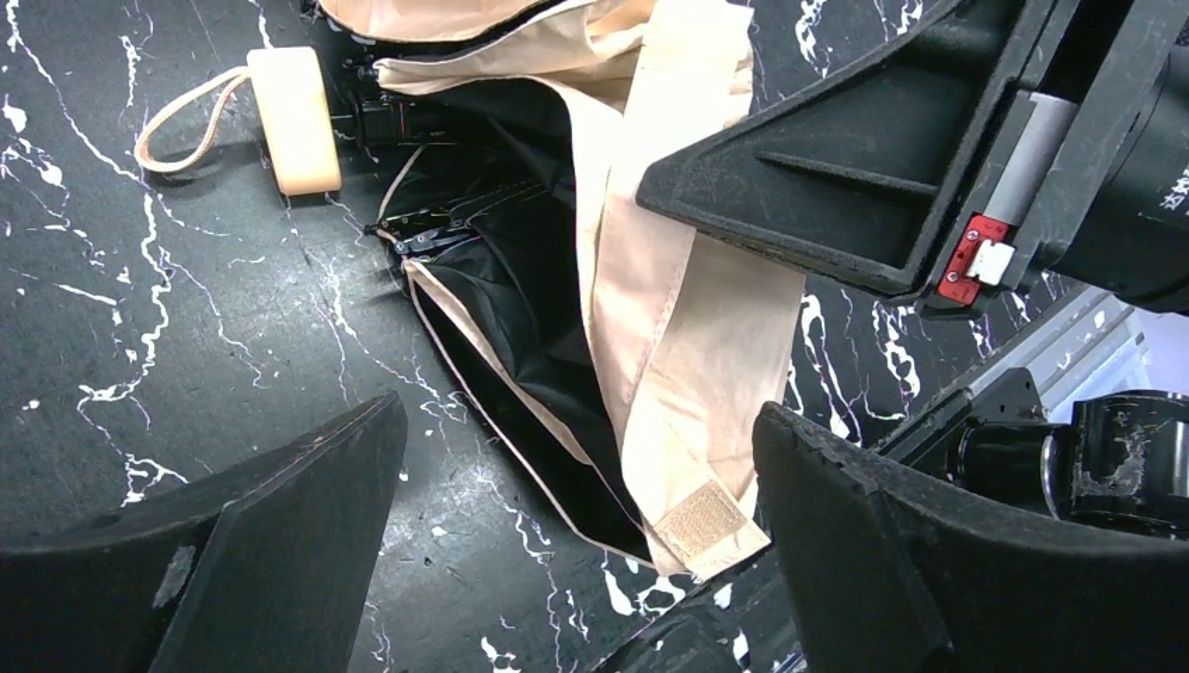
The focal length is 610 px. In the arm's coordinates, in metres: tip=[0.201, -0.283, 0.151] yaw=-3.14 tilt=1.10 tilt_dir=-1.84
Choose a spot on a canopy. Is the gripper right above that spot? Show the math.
Canopy: pixel (661, 323)
Spot straight below the gripper: (436, 423)
Error right in the image ≈ 0.039 m
Error up in the image ≈ 0.029 m
Image right, in the arm's axes = (cos(yaw), sin(yaw)) = (cos(-3.14), sin(-3.14)) = (-1.000, -0.002)
Image up, in the arm's axes = (-sin(yaw), cos(yaw)) = (0.002, -1.000)
Move = error right * image right + error up * image up = 0.039 * (-1.000, -0.002) + 0.029 * (0.002, -1.000) = (-0.039, -0.029) m
Target = tip + move = (0.201, -0.283) + (-0.039, -0.029) = (0.162, -0.312) m
Distance to move = sqrt((-0.039)^2 + (-0.029)^2) = 0.049 m
Lined up (within 0.02 m)? 0.049 >= 0.02, so no
